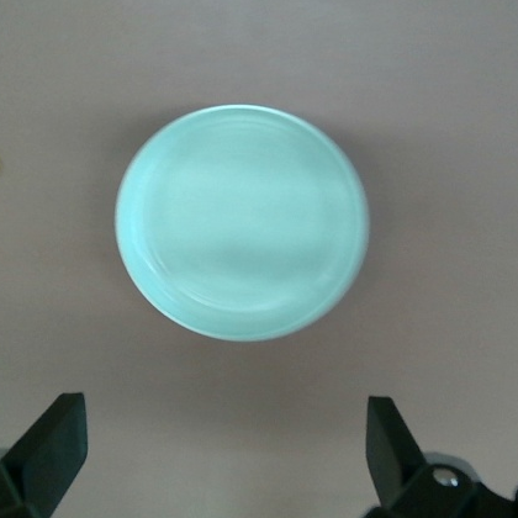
In this image, the depth of the round mid-blue plate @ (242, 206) is roughly 16 inches.
